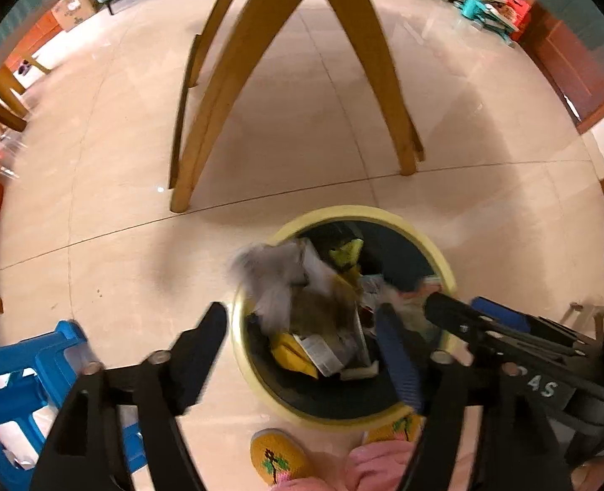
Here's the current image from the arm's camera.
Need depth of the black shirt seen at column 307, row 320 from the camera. I can't answer that: there isn't a black shirt in the photo.
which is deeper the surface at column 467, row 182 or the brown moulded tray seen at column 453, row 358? I can't find the brown moulded tray in this picture.
